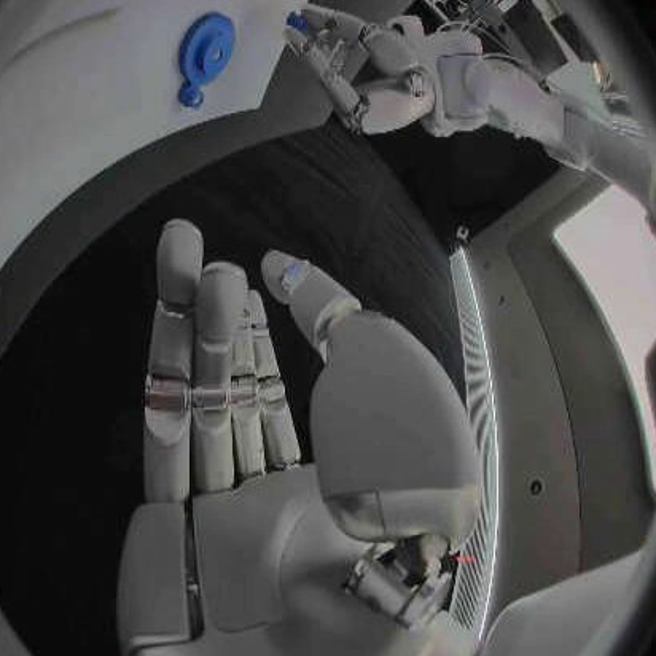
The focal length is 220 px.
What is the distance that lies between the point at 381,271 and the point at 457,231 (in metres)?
2.065

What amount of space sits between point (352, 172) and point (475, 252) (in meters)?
1.921

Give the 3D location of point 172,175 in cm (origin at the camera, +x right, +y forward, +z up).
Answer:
(-19.8, 20.8, 16.7)

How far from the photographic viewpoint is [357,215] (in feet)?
4.451

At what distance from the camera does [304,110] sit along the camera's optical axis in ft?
1.436

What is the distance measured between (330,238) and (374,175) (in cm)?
122.6

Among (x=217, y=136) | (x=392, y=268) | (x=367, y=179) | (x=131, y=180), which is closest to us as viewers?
(x=131, y=180)

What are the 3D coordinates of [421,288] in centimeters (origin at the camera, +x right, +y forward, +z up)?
(74.5, 162.7, 25.2)

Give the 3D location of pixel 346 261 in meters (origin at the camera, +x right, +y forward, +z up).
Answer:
(0.099, 1.105, 0.277)

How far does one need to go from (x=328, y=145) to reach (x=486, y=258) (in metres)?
2.068

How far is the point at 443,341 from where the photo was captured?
161.8 cm

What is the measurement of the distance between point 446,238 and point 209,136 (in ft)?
10.475

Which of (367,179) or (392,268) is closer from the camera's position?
(392,268)

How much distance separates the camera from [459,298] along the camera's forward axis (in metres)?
2.323

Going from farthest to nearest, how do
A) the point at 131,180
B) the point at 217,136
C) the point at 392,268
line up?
the point at 392,268 > the point at 217,136 > the point at 131,180

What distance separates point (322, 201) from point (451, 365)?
1.385 m

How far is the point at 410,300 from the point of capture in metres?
1.433

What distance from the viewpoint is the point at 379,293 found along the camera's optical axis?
1.204 metres

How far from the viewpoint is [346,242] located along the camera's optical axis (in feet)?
3.832

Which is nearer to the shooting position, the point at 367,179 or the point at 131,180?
the point at 131,180

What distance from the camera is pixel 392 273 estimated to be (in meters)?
1.392

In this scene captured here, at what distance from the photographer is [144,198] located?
177mm
